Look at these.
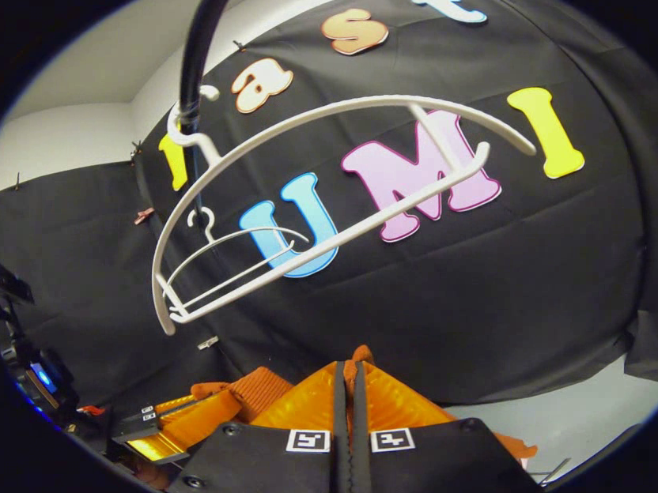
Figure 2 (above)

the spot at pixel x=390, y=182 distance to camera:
603 mm
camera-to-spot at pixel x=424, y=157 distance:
566 mm
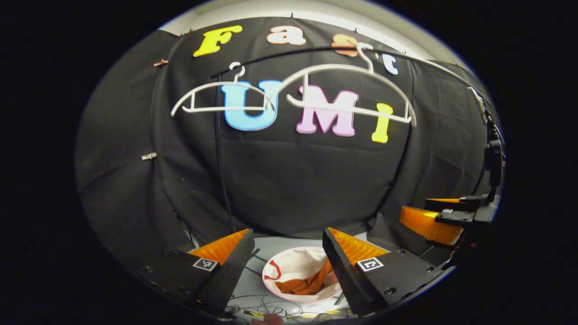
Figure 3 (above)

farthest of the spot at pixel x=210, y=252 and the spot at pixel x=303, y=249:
The spot at pixel x=303, y=249
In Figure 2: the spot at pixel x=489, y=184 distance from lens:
519 mm
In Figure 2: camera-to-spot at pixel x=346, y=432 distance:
69 mm
